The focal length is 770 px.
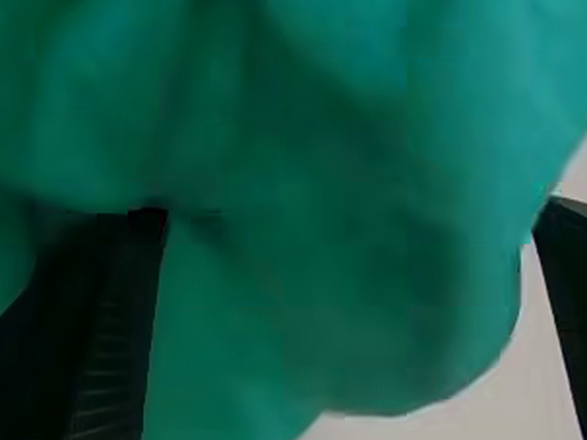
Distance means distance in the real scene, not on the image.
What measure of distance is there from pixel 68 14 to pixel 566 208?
0.06m

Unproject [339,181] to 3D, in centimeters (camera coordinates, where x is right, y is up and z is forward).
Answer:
(0.5, 0.4, 7.8)

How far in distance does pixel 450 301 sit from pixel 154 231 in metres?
0.03

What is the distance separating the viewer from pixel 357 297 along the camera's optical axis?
0.292 feet

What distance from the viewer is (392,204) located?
77mm

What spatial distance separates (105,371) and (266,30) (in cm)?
3.6

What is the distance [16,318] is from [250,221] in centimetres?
2.8

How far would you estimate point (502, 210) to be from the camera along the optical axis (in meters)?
0.08

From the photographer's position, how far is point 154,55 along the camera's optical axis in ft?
0.24

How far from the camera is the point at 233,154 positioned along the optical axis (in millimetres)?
82

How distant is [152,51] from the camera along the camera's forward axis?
7.5 cm

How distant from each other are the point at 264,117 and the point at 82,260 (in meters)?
0.02

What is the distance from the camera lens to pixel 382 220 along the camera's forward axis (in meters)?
0.08

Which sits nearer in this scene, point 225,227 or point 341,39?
point 341,39

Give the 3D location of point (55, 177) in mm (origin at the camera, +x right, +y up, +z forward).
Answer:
(-26, 5, 82)

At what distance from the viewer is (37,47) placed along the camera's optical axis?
0.07 meters

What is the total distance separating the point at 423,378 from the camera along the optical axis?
96 mm

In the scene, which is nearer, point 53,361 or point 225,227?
point 53,361

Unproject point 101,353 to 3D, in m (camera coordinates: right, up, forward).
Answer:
(-0.018, -0.013, 0.073)

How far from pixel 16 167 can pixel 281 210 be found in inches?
1.14
